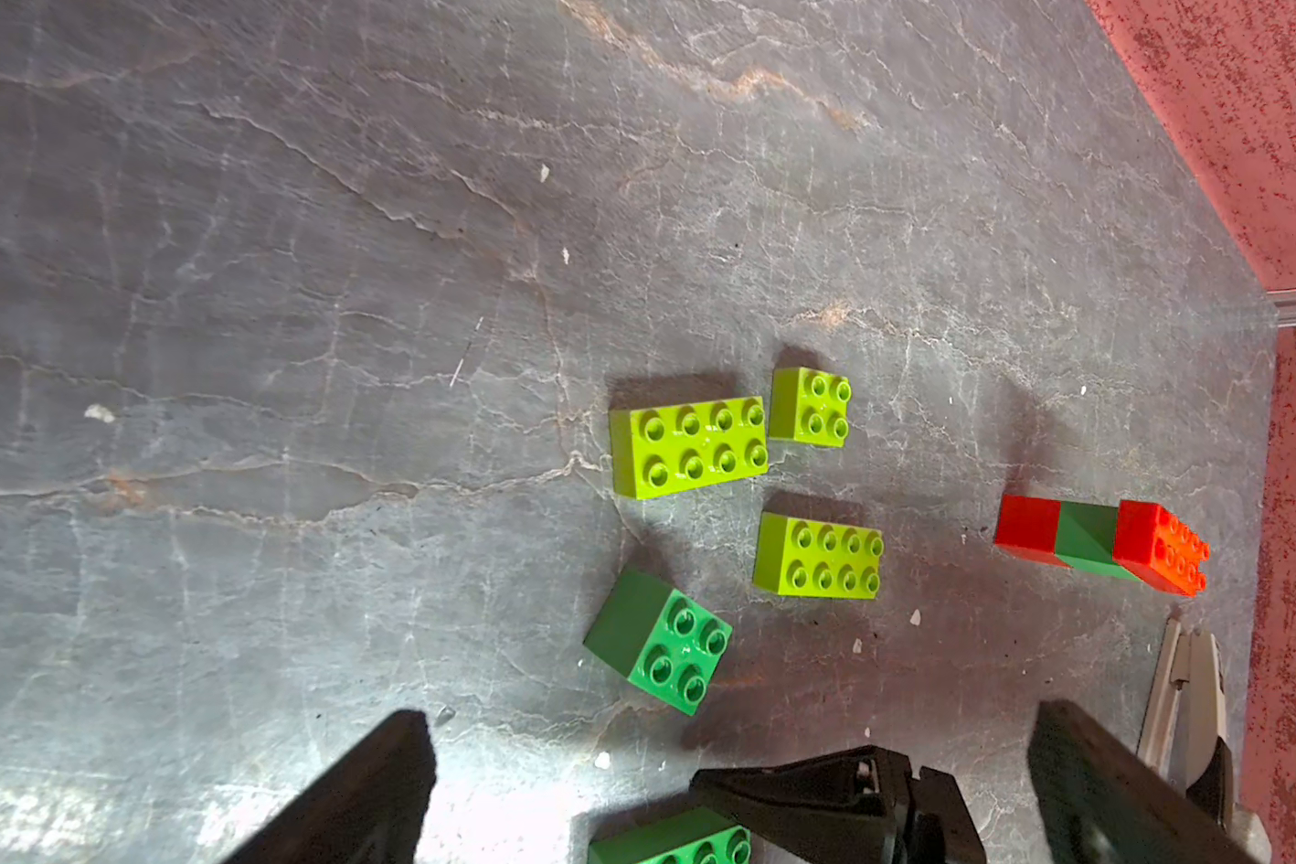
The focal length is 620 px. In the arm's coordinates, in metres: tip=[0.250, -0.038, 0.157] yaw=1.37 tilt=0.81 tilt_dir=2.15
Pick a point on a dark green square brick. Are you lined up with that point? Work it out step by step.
Dark green square brick: pixel (660, 641)
Where the gripper would land if lowered straight down: (480, 566)
Offset right in the picture ≈ 0.050 m
Offset up in the picture ≈ -0.024 m
Picture right, in the arm's axes = (cos(yaw), sin(yaw)) = (cos(1.37), sin(1.37)) = (0.199, 0.980)
Picture up, in the arm's axes = (-sin(yaw), cos(yaw)) = (-0.980, 0.199)
Move = offset right × picture right + offset up × picture up = 0.050 × (0.199, 0.980) + (-0.024) × (-0.980, 0.199) = (0.033, 0.044) m
Target = tip + move = (0.250, -0.038) + (0.033, 0.044) = (0.283, 0.006) m
Length of the move = √(0.033² + 0.044²) = 0.055 m
Lined up (within 0.02 m)? 0.055 ≥ 0.02, so no
